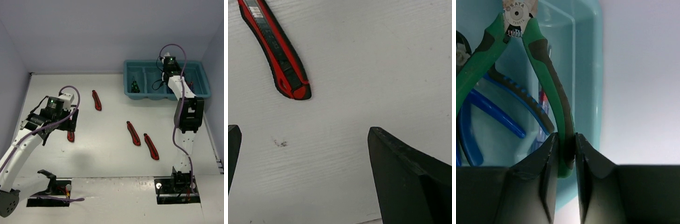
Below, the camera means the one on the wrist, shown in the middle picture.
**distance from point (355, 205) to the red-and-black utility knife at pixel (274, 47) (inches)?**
Best guess: 9 inches.

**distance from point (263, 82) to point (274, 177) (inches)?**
Best guess: 5 inches.

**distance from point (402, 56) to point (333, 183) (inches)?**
Best guess: 7 inches.

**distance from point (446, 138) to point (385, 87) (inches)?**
Best guess: 4 inches.

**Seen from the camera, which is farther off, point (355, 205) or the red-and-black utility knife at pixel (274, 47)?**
Point (355, 205) is further.

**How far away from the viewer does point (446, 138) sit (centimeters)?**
Maybe 35 centimeters.

